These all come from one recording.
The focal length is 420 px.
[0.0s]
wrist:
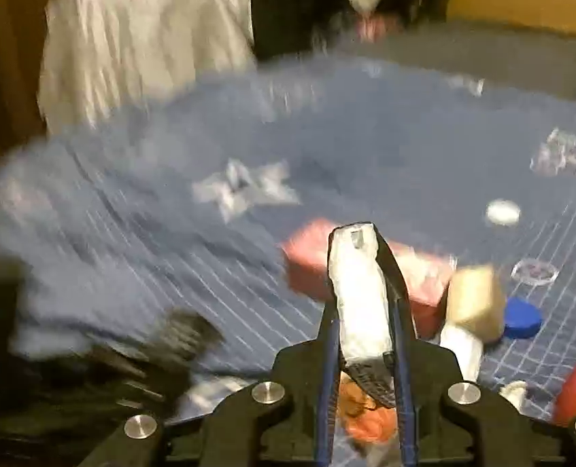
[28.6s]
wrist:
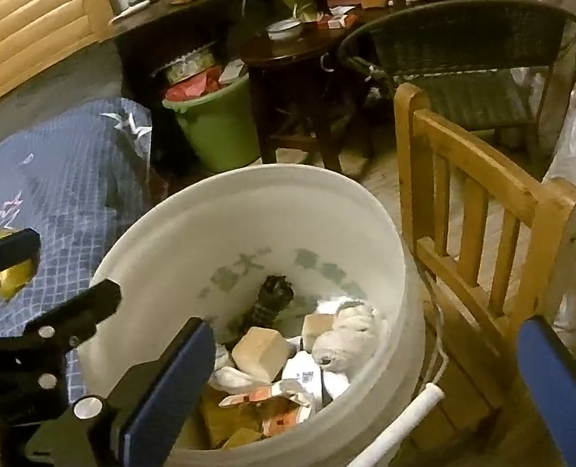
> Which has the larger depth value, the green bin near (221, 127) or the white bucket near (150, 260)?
the green bin
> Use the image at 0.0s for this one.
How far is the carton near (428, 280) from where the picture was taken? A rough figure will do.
11 inches
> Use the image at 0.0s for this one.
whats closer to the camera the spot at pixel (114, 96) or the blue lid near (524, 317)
the blue lid near (524, 317)
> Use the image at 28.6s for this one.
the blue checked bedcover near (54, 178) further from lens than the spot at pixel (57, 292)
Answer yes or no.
yes
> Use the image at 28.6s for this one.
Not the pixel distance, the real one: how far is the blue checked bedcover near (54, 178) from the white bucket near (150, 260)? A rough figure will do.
13 inches
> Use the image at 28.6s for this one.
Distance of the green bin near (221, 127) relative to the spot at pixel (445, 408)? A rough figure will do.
45 inches
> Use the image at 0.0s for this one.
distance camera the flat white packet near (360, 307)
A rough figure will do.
5 inches
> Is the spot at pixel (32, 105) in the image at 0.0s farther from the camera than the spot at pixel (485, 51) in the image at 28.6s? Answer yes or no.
yes
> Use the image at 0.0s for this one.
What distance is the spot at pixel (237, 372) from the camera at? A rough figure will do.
11 inches
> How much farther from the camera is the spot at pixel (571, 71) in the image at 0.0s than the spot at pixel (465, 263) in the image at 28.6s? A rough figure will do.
16 inches
